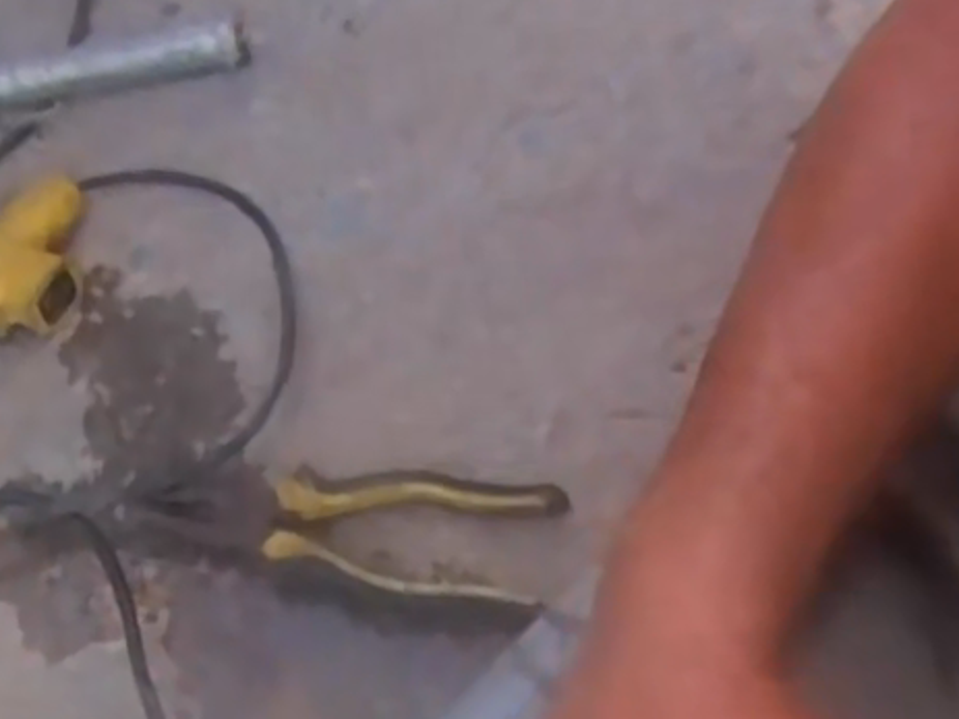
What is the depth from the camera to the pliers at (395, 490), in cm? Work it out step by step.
Edges: (272, 482), (566, 513)
Actual span across the line of sight ≈ 13.7 cm
Span in pixels = sqrt((566 - 272)^2 + (513 - 482)^2) = 296 px
Focal length ≈ 1240 px
Depth = focal length * actual span / span in pixels = 1240 * 13.7 / 296 = 57.4 cm
